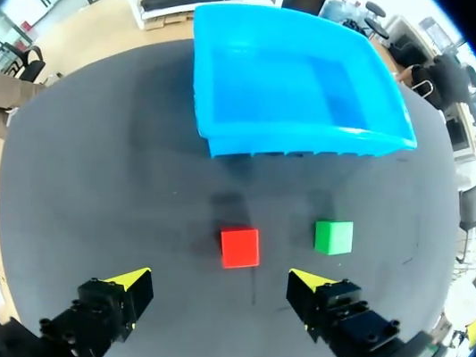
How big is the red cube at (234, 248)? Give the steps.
Actual span ≈ 2.9 cm
Edge pixels: (221, 248), (258, 248)
Apparent span = 258 - 221 = 37 px
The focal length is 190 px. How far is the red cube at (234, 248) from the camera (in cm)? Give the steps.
Distance from the camera = focal length * actual span / apparent span = 190 * 2.9 / 37 = 14.9 cm
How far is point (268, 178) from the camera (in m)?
0.173
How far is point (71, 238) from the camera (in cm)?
16.6
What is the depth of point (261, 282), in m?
0.168
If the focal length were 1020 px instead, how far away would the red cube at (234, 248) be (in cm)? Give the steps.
Distance from the camera = focal length * actual span / apparent span = 1020 * 2.9 / 37 = 79.9 cm
